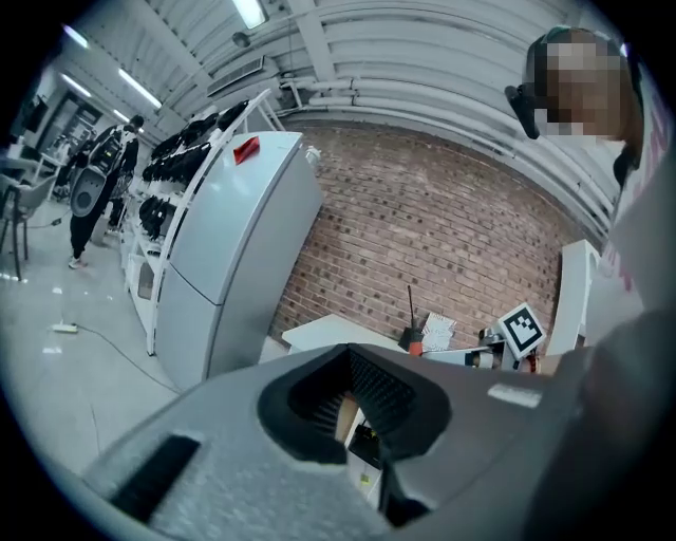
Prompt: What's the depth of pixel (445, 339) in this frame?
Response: In camera coordinates, pixel (445, 339) has a depth of 30.8 inches.

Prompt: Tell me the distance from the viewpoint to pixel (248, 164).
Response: The distance from the camera to pixel (248, 164) is 24.1 inches.

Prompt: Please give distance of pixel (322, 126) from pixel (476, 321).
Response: The distance separating pixel (322, 126) and pixel (476, 321) is roughly 89.4 inches.

